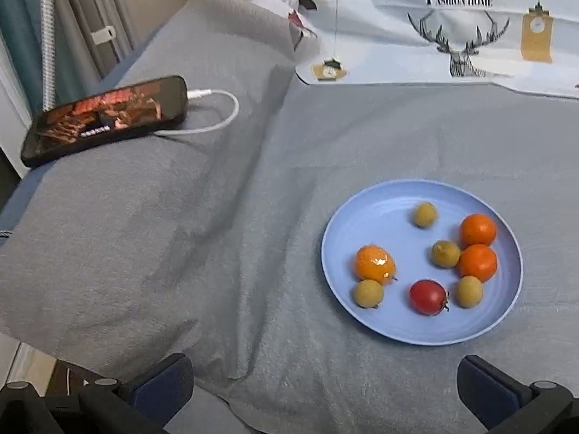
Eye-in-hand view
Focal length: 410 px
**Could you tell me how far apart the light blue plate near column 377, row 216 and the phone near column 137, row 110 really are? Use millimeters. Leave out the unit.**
257

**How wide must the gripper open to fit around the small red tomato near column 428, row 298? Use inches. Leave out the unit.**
1.3

